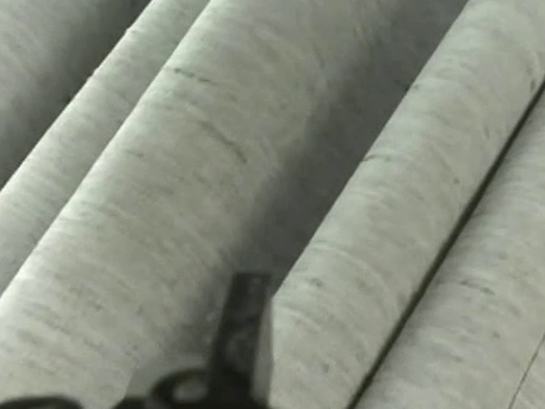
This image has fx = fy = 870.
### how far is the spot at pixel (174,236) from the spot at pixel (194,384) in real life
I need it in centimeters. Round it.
Best guess: 24 cm.

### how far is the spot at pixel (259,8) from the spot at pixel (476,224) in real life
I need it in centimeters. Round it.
Best guess: 14 cm.

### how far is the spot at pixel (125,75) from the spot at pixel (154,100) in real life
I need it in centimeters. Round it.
Best guess: 7 cm.

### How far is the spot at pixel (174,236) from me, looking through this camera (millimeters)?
Approximately 352 mm.

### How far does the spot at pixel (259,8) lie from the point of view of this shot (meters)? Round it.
Approximately 0.39 m.

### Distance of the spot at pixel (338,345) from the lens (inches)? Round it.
Looks like 12 in.

